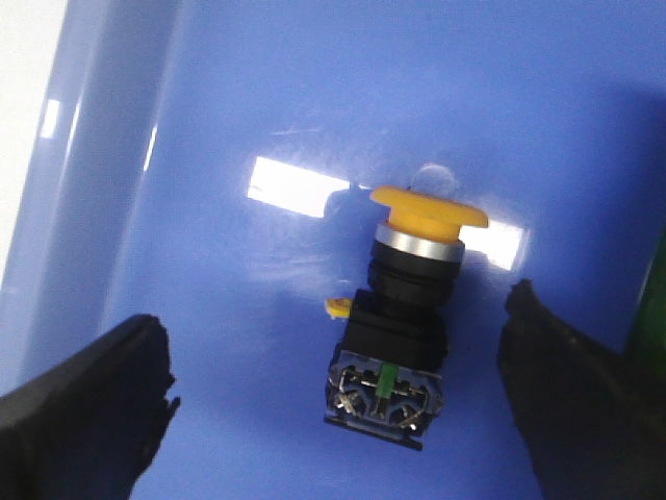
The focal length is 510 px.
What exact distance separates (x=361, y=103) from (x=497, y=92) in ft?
0.149

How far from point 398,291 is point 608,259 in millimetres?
70

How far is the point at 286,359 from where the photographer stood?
185 mm

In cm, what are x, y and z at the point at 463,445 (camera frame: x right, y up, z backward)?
(4.5, -7.5, -18.0)

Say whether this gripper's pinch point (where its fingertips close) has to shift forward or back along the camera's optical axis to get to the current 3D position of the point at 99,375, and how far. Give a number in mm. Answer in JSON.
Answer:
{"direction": "back", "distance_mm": 30}

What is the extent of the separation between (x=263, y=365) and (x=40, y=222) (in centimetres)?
8.8

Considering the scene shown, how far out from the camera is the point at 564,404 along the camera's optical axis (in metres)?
0.091

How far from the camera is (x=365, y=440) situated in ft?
0.603

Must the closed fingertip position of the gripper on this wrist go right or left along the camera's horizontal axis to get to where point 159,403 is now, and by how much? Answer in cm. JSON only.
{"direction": "left", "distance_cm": 3.7}

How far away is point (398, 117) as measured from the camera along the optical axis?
0.176 metres

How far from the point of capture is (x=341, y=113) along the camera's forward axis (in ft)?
0.585

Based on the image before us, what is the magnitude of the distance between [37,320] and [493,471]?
16.1 cm

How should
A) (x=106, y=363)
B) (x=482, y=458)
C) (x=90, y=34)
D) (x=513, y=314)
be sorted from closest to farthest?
(x=106, y=363) < (x=513, y=314) < (x=90, y=34) < (x=482, y=458)

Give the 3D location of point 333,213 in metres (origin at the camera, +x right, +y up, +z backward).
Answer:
(0.000, 0.006, -0.181)

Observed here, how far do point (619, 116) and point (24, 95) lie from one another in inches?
8.20

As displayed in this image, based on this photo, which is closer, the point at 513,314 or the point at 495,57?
the point at 513,314

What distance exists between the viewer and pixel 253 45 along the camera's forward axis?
0.181 m

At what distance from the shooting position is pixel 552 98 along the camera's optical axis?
0.169 meters

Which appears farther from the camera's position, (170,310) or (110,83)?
(170,310)

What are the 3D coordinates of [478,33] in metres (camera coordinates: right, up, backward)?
(0.048, 0.065, -0.171)

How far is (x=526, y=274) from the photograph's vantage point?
0.566 ft

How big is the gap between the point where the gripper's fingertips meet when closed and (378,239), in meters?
0.058

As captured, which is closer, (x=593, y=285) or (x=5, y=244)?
(x=593, y=285)

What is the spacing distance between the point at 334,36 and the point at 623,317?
0.439 feet

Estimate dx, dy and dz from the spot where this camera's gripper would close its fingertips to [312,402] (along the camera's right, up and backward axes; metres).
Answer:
(-0.007, -0.029, -0.068)

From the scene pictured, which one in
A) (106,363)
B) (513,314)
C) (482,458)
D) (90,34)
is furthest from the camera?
(482,458)

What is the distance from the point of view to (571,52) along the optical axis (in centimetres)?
16.8
